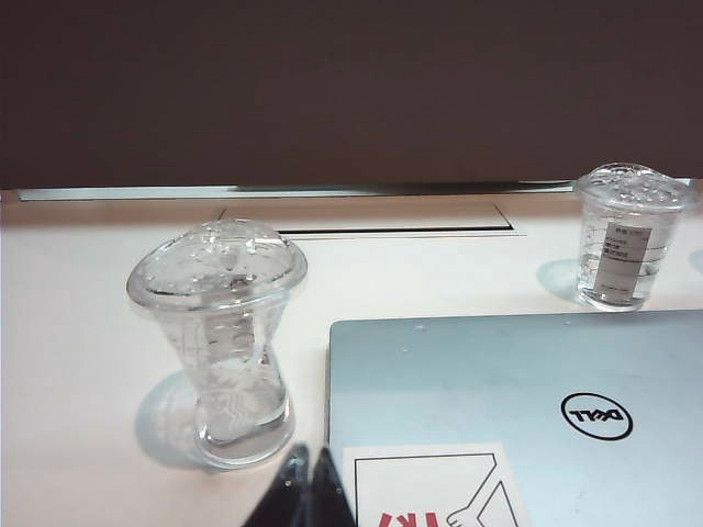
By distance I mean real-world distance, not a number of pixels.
How far is point (59, 419) from point (12, 147)? Round it. Say it as you would aloud.
Answer: fifty-two centimetres
How far away does point (527, 168) sit from the point where this was shot? Round it. Say it as you would aloud.
Answer: seventy-two centimetres
Please determine how far apart point (118, 178) and point (684, 506) are. Round it. Say it as you would aloud.
Answer: seventy-three centimetres
Estimate depth: point (684, 506). Round it. Say it as you would aloud.
Answer: twenty-five centimetres
